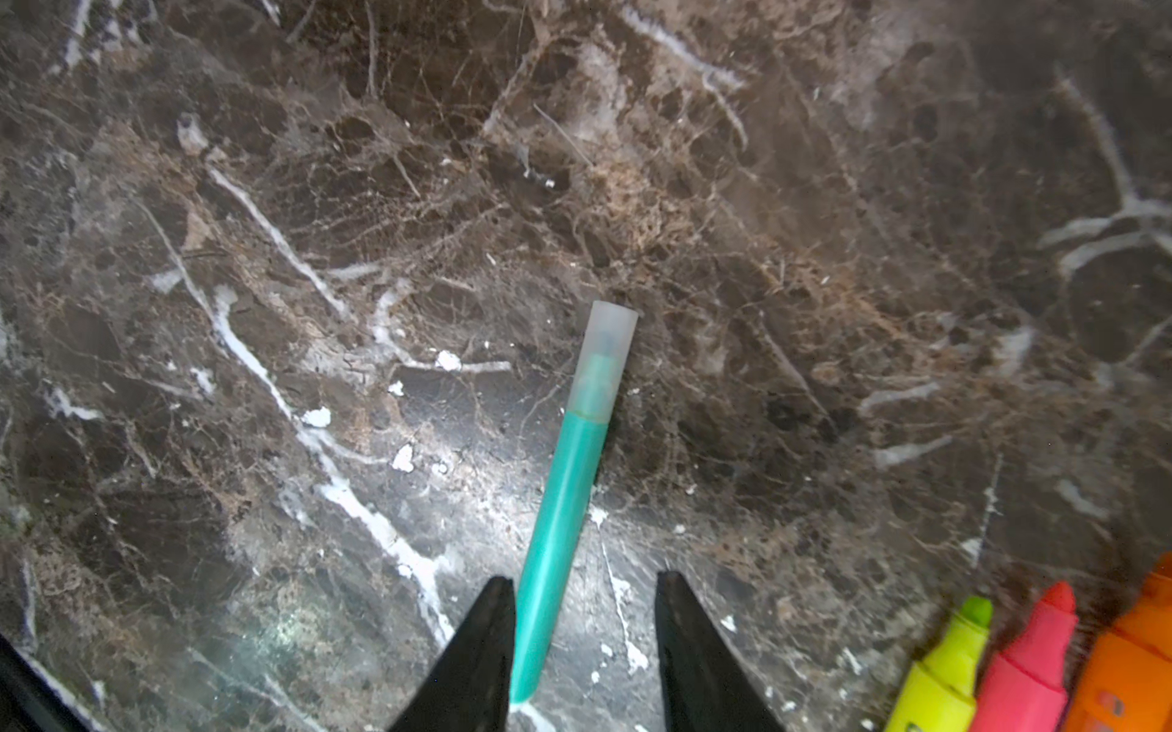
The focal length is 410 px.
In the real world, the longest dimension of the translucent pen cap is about 35 millimeters.
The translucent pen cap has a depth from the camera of 131 millimeters.
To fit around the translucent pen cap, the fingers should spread 15 millimeters.
